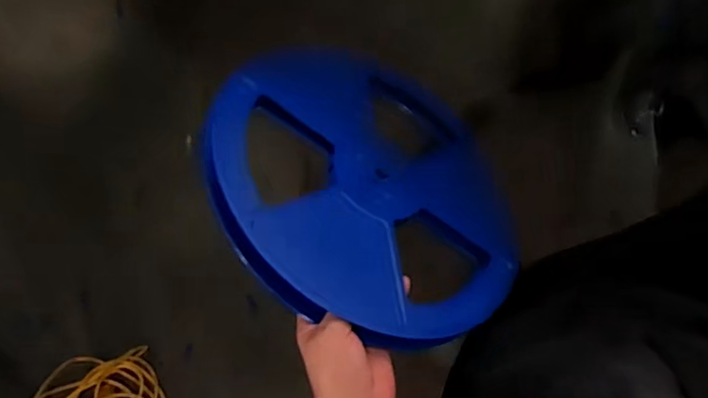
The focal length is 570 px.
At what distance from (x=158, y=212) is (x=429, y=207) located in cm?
102.9

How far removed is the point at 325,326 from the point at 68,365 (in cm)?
108.5

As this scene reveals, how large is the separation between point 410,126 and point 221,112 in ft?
0.694

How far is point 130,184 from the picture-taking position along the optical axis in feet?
4.705

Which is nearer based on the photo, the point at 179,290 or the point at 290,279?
the point at 290,279

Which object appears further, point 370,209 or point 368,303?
point 370,209

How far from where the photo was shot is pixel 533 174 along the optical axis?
1.254 metres

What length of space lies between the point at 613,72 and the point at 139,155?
3.619 feet

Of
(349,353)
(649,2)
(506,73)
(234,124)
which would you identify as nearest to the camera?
(349,353)

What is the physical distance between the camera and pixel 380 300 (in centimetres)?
47.9

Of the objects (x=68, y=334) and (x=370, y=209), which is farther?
(x=68, y=334)

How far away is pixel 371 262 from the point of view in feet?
1.622

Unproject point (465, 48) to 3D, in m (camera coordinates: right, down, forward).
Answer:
(0.244, -0.327, 1.253)

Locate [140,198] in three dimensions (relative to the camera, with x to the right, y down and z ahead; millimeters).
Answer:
(-528, -2, 1426)

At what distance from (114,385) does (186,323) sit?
8.26 inches

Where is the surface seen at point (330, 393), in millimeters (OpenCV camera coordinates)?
(-17, 144, 425)

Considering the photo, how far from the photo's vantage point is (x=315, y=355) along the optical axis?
44.0 centimetres

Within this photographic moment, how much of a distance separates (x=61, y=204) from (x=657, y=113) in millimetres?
1378

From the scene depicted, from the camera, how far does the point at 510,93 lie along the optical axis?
125.7 centimetres

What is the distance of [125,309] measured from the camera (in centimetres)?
142.1

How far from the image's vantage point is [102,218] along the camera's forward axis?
1477mm

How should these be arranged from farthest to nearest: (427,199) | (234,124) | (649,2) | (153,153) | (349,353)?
1. (153,153)
2. (649,2)
3. (427,199)
4. (234,124)
5. (349,353)

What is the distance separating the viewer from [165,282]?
56.05 inches
